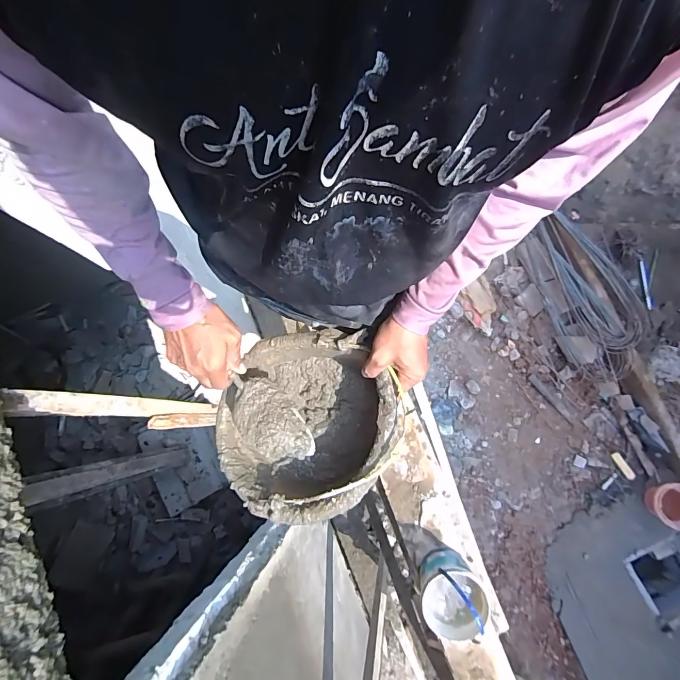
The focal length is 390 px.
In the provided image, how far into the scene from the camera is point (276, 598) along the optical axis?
122.9 cm

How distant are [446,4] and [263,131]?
107 mm

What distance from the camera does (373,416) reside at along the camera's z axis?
615mm

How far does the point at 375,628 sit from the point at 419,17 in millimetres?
2112

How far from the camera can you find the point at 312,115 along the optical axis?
21.7cm

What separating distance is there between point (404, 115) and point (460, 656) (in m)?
1.549

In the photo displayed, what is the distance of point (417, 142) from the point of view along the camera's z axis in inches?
8.56

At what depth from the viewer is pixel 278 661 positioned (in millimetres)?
1095

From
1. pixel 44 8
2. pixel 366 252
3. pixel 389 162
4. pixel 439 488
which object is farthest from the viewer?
pixel 439 488

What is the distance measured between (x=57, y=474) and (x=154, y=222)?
1.550 meters

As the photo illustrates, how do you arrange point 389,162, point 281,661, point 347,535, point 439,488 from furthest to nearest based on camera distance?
point 347,535
point 439,488
point 281,661
point 389,162

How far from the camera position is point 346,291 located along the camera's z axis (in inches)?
15.27

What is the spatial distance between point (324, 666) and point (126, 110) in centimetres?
177.0

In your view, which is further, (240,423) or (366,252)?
(240,423)

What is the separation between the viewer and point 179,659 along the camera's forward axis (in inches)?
29.11

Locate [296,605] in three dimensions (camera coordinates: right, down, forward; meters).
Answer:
(-0.152, 0.938, 1.358)

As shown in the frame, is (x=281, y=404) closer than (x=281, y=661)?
Yes

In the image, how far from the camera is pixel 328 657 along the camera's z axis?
4.835 feet

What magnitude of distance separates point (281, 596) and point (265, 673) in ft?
0.894

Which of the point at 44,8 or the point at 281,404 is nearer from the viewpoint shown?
the point at 44,8

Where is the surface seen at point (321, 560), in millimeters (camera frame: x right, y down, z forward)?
(-94, 1130, 1974)

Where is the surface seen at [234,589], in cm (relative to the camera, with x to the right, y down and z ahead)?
(-28.6, 67.9, 104.6)

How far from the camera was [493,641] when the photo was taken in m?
1.210
